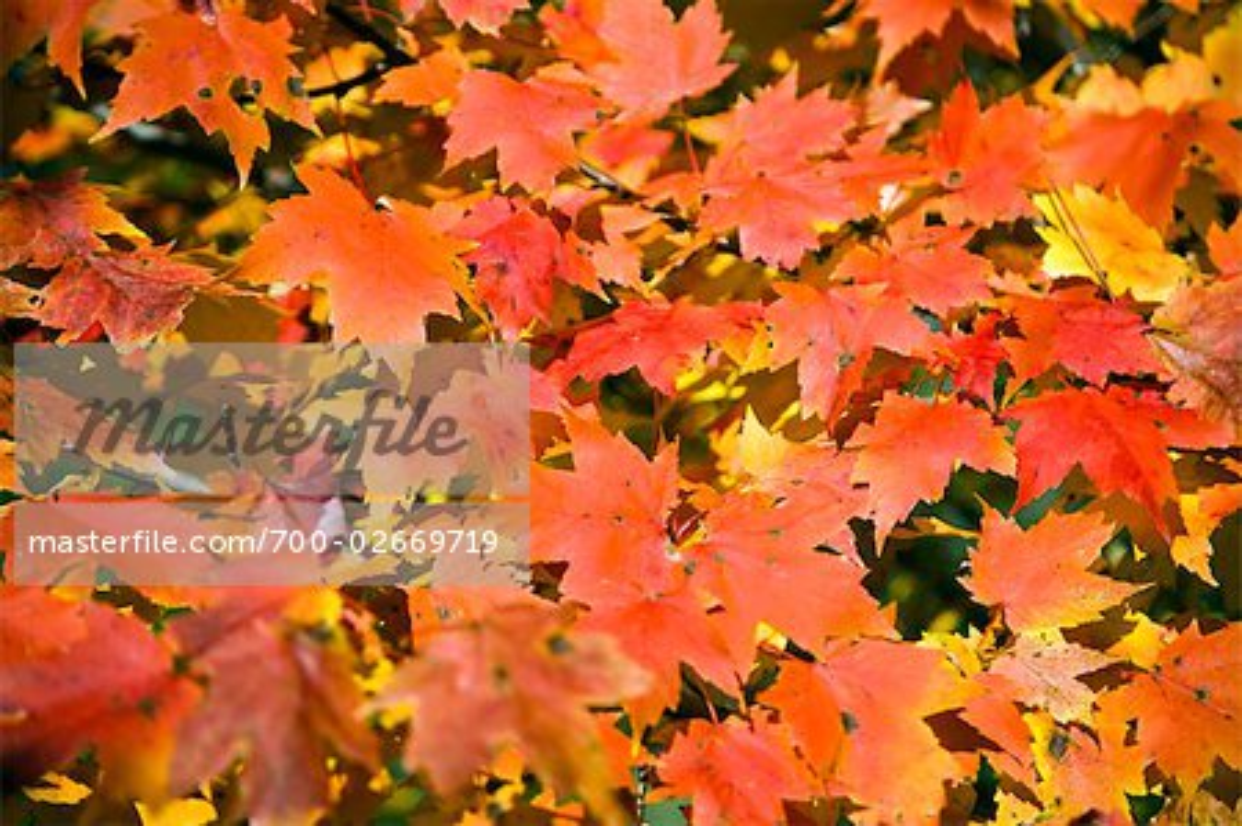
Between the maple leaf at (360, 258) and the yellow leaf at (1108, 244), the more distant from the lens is the yellow leaf.
